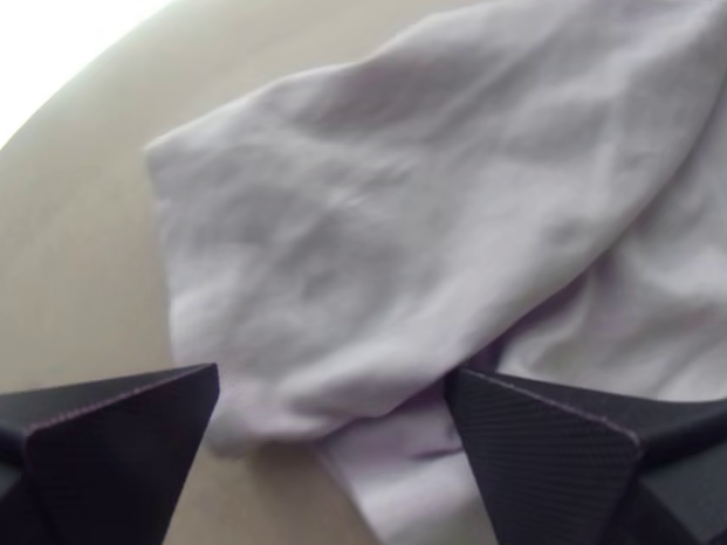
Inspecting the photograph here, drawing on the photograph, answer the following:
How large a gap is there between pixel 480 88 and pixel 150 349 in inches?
6.57

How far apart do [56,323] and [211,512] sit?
0.392 ft

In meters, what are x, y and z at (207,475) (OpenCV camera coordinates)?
(-0.059, 0.079, 0.133)

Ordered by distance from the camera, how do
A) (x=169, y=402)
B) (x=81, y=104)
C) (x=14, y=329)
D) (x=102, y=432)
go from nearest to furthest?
(x=102, y=432)
(x=169, y=402)
(x=14, y=329)
(x=81, y=104)

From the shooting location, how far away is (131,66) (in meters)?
0.199

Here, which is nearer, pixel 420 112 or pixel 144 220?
pixel 420 112

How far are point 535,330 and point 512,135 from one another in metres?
0.068

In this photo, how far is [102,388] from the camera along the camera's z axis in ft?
0.203

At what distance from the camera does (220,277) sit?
5.33 inches

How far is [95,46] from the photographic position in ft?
0.729

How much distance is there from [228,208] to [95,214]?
91mm

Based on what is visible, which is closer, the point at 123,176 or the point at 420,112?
the point at 420,112

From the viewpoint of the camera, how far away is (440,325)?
11.7cm

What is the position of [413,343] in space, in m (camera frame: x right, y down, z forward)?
(0.015, 0.021, 0.118)

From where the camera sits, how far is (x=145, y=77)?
0.193 metres

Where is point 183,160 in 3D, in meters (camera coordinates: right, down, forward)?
(-0.072, -0.045, 0.147)

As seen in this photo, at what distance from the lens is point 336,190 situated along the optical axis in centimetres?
13.6

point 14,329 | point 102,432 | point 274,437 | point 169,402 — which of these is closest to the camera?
point 102,432

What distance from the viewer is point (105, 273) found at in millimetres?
161

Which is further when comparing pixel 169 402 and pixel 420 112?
pixel 420 112

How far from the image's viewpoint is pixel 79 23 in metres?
0.243

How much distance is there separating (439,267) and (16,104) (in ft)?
1.185
